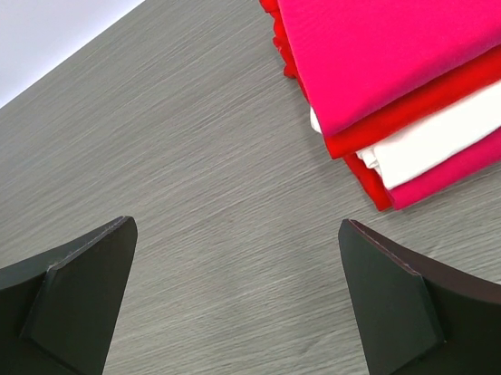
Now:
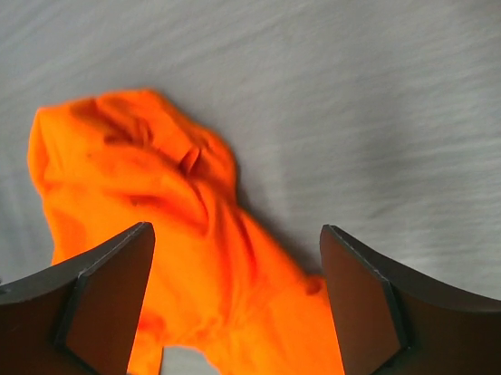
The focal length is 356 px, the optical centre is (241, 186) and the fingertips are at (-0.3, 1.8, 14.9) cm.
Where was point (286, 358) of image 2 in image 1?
out of view
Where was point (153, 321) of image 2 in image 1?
out of view
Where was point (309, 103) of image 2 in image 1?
[247, 263]
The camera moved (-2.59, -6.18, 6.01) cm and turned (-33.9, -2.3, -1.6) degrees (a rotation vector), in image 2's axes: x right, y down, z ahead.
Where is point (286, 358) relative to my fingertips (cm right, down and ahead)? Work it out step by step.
Match in image 1: out of view, so can't triangulate
Depth ≈ 24.5 cm
Right of the camera = (x - centre x) * depth / focal length = (286 - 241) * 24.5 / 356 = 3.1 cm
Down from the camera = (y - centre y) * depth / focal length = (358 - 186) * 24.5 / 356 = 11.8 cm
From the fingertips = (right, down, depth) - fingertips = (3.1, 11.8, 24.5) - (-0.3, 1.8, 14.9) = (3.4, 10.0, 9.6) cm
Is that point where the fingertips would close? no
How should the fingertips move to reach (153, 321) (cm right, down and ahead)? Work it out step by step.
Match in image 1: out of view, so can't triangulate
Depth ≈ 30.7 cm
Right of the camera = (x - centre x) * depth / focal length = (153 - 241) * 30.7 / 356 = -7.6 cm
Down from the camera = (y - centre y) * depth / focal length = (321 - 186) * 30.7 / 356 = 11.6 cm
From the fingertips = (right, down, depth) - fingertips = (-7.6, 11.6, 30.7) - (-0.3, 1.8, 14.9) = (-7.3, 9.8, 15.8) cm
Is that point where the fingertips would close? no
